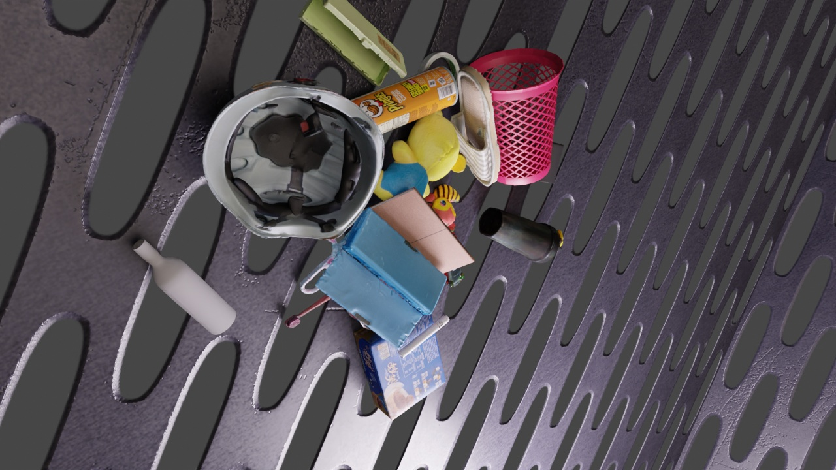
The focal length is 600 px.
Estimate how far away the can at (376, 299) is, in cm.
117.2
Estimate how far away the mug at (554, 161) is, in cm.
135.5
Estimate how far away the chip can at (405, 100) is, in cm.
104.3
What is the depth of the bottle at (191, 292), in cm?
92.6
